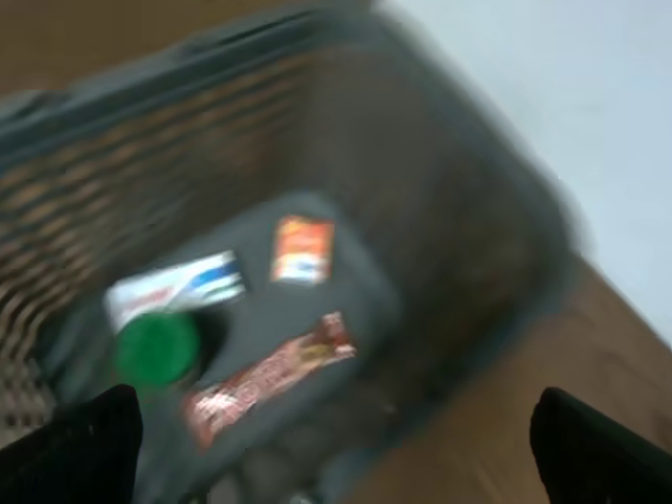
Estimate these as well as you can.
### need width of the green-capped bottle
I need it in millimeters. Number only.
68

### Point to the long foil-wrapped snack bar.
(268, 374)

